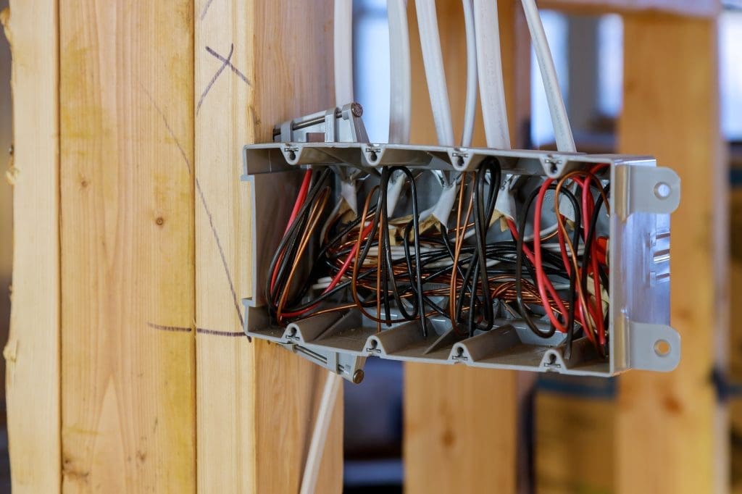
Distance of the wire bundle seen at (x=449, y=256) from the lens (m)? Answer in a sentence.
From the lens, the wire bundle seen at (x=449, y=256) is about 0.587 metres away.
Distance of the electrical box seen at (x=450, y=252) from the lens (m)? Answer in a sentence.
From the lens, the electrical box seen at (x=450, y=252) is about 0.577 metres away.
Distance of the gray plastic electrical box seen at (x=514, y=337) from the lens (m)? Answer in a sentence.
From the lens, the gray plastic electrical box seen at (x=514, y=337) is about 0.574 metres away.
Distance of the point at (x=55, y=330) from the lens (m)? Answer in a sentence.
From the lens, the point at (x=55, y=330) is about 0.638 metres away.
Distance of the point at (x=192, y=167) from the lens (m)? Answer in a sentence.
From the lens, the point at (x=192, y=167) is about 0.614 metres away.
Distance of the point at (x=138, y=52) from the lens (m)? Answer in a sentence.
From the lens, the point at (x=138, y=52) is about 0.618 metres away.
